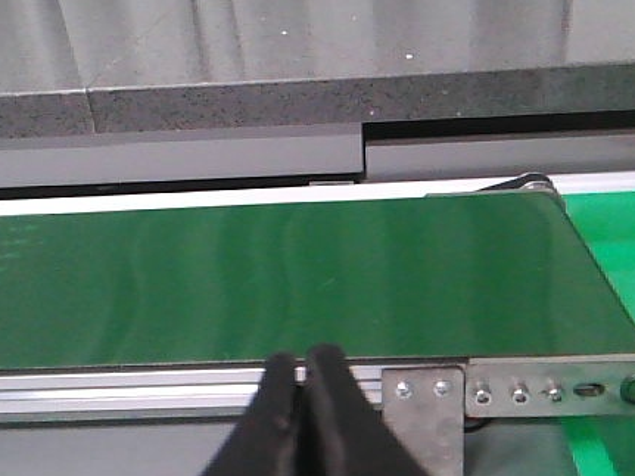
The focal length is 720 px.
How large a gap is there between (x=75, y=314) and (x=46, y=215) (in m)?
0.120

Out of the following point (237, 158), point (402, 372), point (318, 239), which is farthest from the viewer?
point (237, 158)

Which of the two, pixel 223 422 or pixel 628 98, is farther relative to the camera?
pixel 628 98

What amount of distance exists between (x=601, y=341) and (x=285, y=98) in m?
0.350

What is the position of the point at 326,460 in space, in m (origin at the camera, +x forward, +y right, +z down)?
(0.084, 0.001, 0.025)

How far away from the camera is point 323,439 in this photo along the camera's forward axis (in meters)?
0.088

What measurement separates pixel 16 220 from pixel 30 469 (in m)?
0.155

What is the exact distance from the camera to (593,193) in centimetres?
50.4

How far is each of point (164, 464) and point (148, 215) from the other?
0.149m

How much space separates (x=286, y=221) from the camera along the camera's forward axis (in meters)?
0.421

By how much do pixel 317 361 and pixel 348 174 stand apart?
1.720ft

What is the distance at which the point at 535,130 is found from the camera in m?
0.605

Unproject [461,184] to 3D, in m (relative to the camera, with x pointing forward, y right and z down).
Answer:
(0.610, 0.122, -0.045)

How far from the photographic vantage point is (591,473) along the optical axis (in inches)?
11.42

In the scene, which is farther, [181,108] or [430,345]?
[181,108]

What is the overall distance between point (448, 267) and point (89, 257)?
0.196 metres

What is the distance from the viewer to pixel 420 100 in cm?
57.8

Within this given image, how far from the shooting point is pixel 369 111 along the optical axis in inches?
23.00

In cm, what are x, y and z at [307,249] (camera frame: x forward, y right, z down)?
(39.1, -0.6, 0.6)

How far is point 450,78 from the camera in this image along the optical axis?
1.864ft

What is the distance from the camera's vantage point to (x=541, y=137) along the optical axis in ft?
1.977

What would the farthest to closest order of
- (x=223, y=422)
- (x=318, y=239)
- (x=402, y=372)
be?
(x=318, y=239), (x=223, y=422), (x=402, y=372)

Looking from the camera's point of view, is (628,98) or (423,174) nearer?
(628,98)
